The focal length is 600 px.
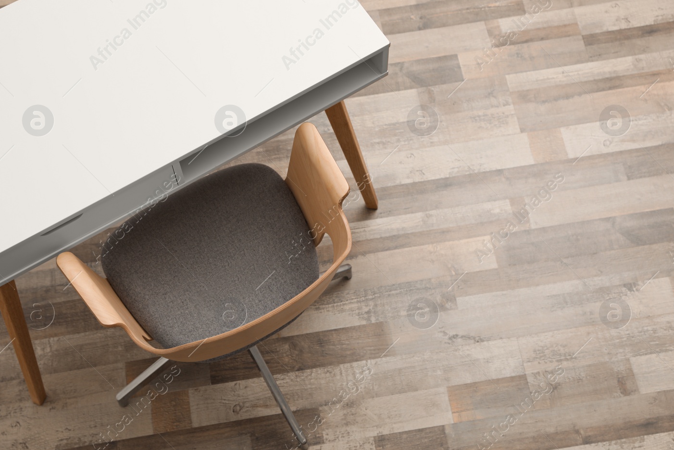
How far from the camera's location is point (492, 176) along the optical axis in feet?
7.29

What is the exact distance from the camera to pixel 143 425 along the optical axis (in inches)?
77.0

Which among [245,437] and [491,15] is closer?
[245,437]

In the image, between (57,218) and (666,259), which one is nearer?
(57,218)

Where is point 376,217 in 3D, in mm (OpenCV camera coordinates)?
(142, -28, 2178)

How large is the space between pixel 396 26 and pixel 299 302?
58.7 inches

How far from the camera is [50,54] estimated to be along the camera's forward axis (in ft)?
4.90

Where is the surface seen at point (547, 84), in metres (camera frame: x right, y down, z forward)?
(0.81, -0.54, 2.32)

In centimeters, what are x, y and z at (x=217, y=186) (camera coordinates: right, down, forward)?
(-33, -11, 167)

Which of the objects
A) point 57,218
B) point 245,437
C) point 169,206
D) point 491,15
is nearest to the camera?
point 57,218

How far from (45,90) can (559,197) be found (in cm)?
172

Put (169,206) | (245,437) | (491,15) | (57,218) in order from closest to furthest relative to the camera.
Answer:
(57,218) → (169,206) → (245,437) → (491,15)

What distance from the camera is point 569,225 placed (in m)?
2.18

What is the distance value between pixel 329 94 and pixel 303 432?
110 cm

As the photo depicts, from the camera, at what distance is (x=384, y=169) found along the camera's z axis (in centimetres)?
222

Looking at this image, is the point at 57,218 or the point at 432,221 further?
the point at 432,221

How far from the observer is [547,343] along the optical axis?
205 cm

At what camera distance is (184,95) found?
147cm

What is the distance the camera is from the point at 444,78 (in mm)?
2319

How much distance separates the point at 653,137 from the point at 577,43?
0.47m

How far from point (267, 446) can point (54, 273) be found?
95cm

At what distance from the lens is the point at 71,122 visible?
1441mm

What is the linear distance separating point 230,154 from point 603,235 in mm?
1407
